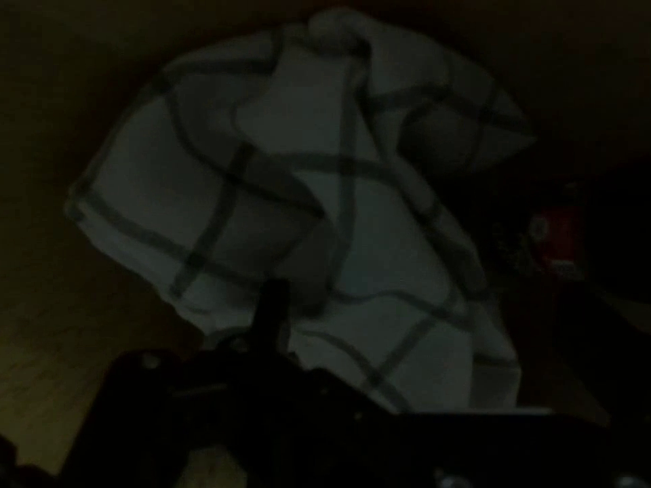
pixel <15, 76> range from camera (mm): 113
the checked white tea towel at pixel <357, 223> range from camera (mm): 134
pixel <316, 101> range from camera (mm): 128
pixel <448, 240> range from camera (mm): 152
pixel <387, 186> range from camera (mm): 133
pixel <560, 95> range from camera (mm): 156
